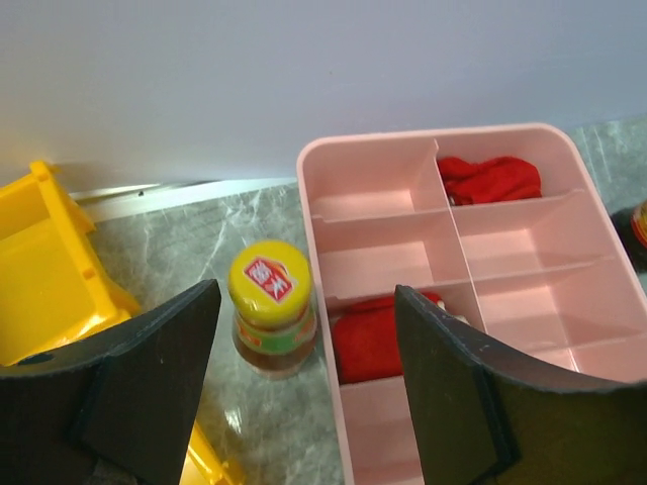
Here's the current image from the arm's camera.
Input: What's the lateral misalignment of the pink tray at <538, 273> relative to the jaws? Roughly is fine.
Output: 17 centimetres right, more or less.
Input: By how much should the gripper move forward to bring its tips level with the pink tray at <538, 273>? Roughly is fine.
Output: Approx. 10 centimetres.
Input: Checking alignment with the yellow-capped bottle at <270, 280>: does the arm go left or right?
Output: Left, that's it.
